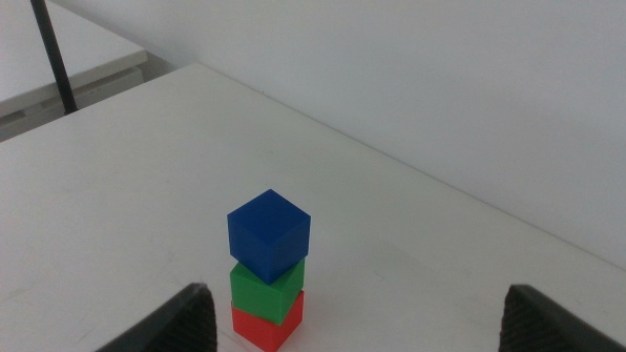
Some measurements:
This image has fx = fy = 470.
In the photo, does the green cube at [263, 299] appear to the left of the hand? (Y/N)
Y
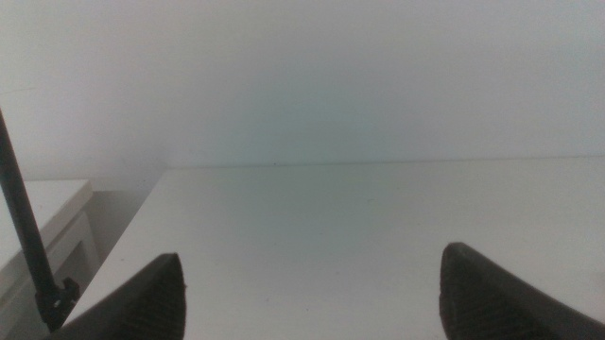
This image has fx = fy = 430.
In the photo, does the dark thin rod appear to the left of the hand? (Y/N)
Y
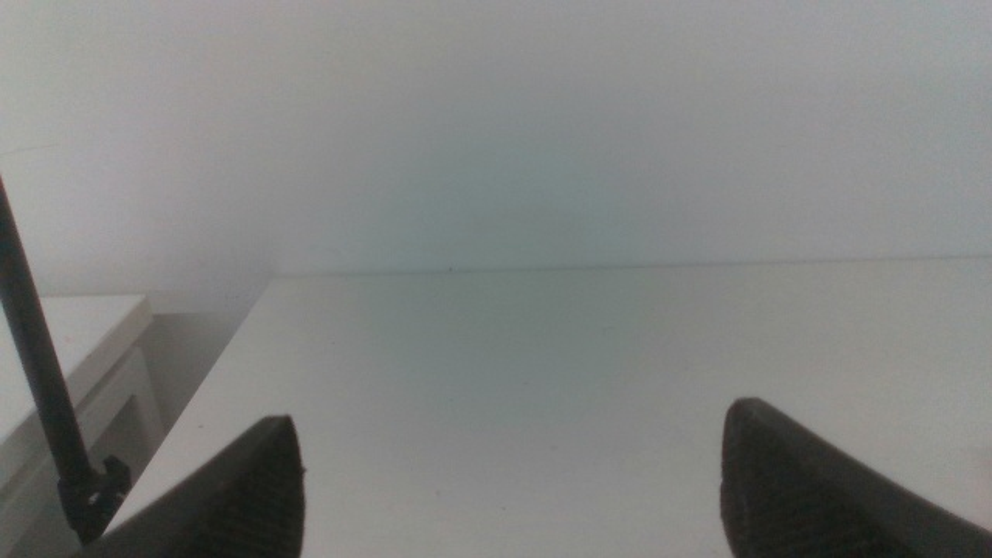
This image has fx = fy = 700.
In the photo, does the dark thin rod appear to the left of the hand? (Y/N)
Y
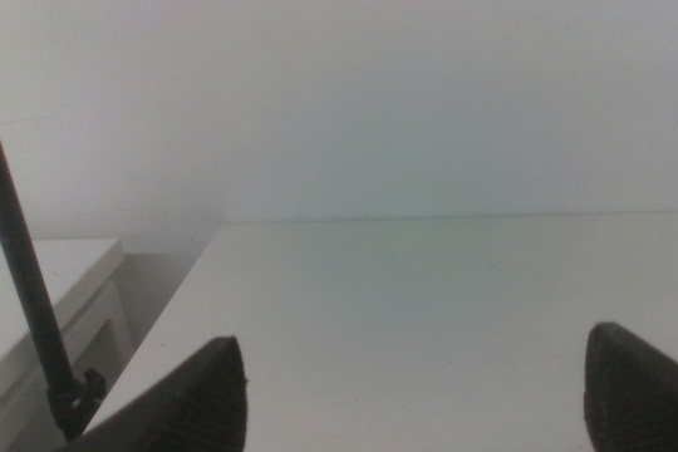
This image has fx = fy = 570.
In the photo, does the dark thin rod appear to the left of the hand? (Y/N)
Y
